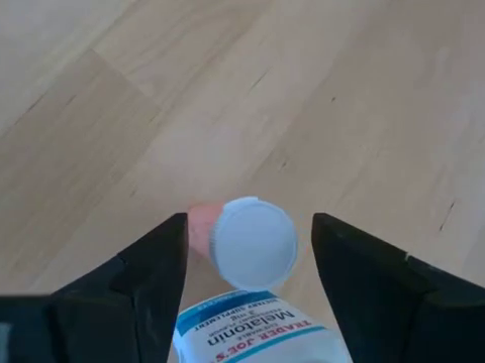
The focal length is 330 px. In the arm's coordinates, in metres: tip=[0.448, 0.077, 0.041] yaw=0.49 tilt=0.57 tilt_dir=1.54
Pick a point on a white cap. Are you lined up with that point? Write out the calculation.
White cap: at (254, 237)
Going straight down, the gripper lands at: (250, 235)
Offset right in the picture: about -0.004 m
Offset up in the picture: about 0.000 m
Picture right, in the arm's axes = (cos(yaw), sin(yaw)) = (cos(0.49), sin(0.49)) = (0.882, 0.471)
Picture up, in the arm's axes = (-sin(yaw), cos(yaw)) = (-0.471, 0.882)
Move = offset right * picture right + offset up * picture up = -0.004 * (0.882, 0.471) + 0.000 * (-0.471, 0.882) = (-0.004, -0.002) m
Target = tip + move = (0.448, 0.077) + (-0.004, -0.002) = (0.444, 0.075) m
Distance to move = sqrt((-0.004)^2 + (-0.002)^2) = 0.004 m
Lined up (within 0.02 m)? 0.004 < 0.02, so yes
